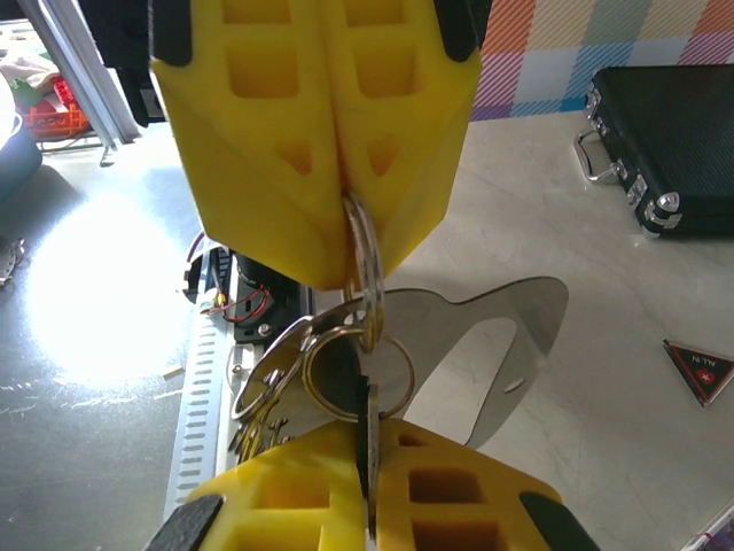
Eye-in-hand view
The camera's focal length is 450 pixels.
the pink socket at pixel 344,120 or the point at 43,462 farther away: Pink socket not visible.
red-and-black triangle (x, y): 700,370
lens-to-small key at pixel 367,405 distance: 0.080 meters.
